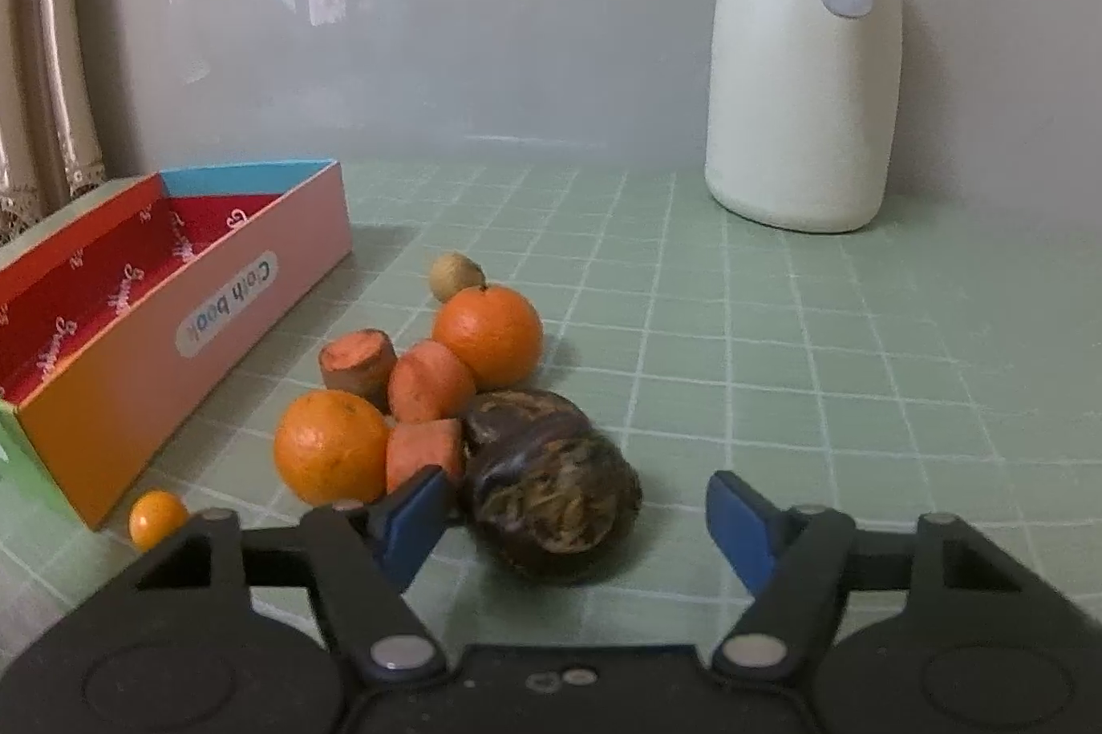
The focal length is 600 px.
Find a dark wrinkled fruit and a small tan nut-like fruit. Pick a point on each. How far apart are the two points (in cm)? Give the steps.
Dark wrinkled fruit: at (553, 495), depth ≈ 14.5 cm
Small tan nut-like fruit: at (455, 271), depth ≈ 28.0 cm
Offset in the image plane ≈ 8.9 cm
Depth offset = 28.0 - 14.5 = 13.5 cm
Straight-line distance = √(offset in the image plane² + depth offset²) = √(8.9² + 13.5²) = 16.2 cm
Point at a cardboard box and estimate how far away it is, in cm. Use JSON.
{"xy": [94, 343], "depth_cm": 16.2}
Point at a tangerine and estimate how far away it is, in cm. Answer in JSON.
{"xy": [330, 437], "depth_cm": 16.5}
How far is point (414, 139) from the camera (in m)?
0.54
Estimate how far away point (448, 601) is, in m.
0.16
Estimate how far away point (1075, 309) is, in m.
0.29
